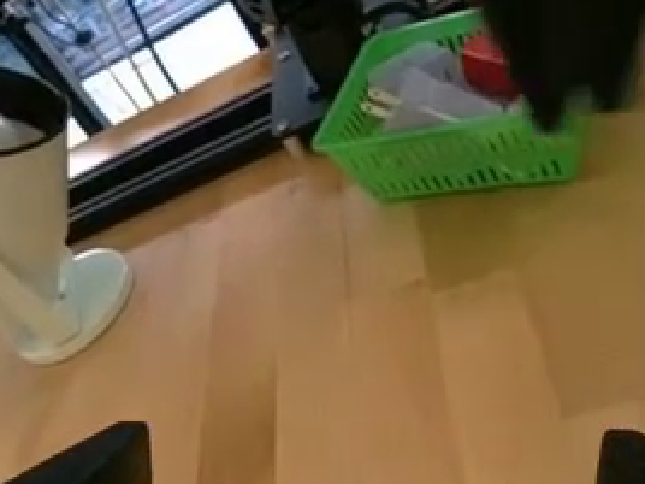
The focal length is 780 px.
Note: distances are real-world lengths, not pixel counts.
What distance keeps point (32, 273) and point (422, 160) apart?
0.261 m

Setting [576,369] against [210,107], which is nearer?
[576,369]

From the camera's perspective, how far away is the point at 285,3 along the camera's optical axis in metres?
0.524

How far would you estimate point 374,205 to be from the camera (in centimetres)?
49.7

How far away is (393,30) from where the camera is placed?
1.814 ft

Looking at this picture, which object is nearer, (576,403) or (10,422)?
(576,403)

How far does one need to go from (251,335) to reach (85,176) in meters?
0.294

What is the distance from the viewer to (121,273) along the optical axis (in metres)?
0.565

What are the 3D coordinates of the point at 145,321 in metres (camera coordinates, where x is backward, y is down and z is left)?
(-0.524, 0.054, 0.121)

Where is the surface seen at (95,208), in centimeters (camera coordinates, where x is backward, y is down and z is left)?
(-63.7, -2.7, 18.6)

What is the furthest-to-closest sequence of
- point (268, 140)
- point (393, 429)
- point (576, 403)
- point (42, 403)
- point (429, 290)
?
point (268, 140)
point (42, 403)
point (429, 290)
point (393, 429)
point (576, 403)

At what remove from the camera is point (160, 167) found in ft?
2.078

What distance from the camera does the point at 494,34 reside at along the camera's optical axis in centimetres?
26.5

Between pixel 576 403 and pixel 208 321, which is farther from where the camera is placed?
pixel 208 321

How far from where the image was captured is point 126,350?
51.2cm

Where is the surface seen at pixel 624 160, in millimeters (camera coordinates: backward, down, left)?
(-426, -43, -160)

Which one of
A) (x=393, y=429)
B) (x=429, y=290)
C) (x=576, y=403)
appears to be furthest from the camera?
(x=429, y=290)

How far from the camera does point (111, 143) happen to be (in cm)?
74.1

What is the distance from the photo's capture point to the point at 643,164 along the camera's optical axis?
41.7 centimetres

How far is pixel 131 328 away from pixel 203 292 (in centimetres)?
5.8

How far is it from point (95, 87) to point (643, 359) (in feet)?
7.242

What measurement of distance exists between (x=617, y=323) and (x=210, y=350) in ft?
0.774

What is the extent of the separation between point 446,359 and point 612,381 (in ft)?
0.266
